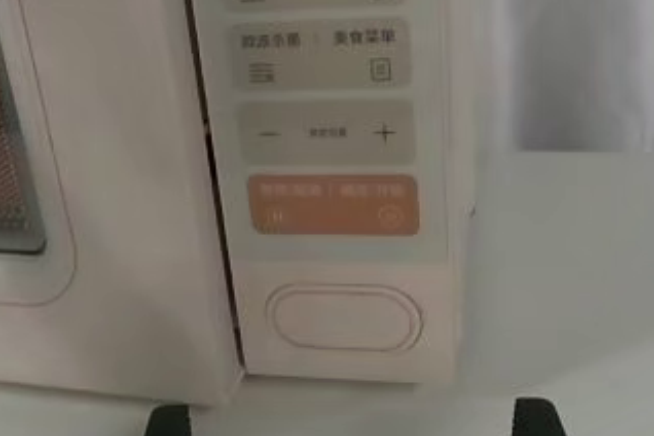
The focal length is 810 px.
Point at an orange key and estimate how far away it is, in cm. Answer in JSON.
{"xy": [336, 204], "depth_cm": 27.6}
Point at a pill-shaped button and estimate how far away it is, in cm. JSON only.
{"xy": [344, 319], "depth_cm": 29.5}
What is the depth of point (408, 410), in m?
0.309
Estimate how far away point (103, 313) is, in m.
0.318
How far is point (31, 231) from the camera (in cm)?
31.5
